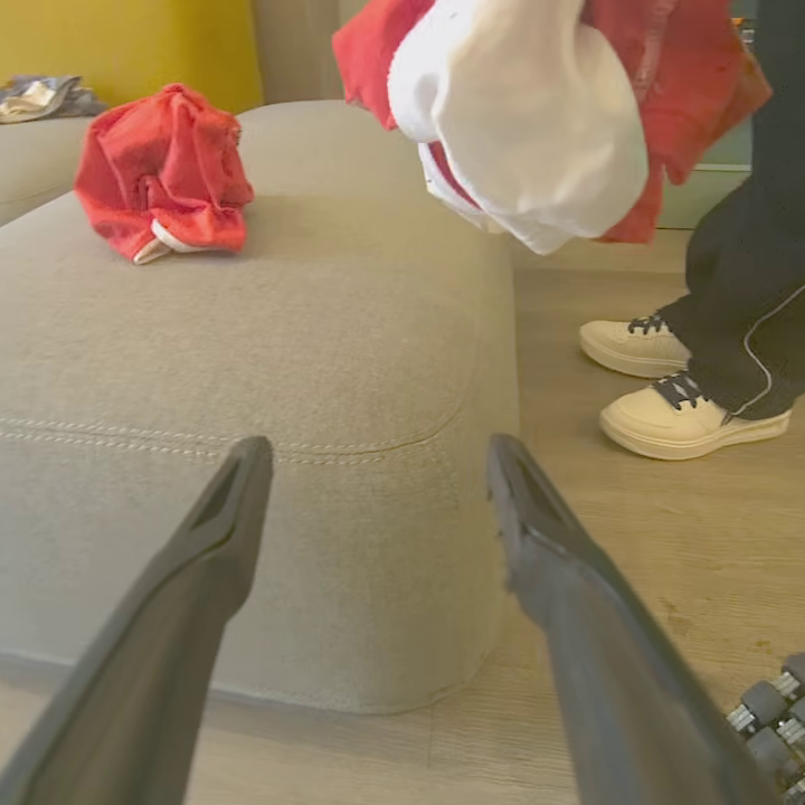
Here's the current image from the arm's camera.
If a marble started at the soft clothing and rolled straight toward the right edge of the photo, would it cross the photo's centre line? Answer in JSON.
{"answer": "yes"}
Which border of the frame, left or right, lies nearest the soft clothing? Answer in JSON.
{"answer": "left"}
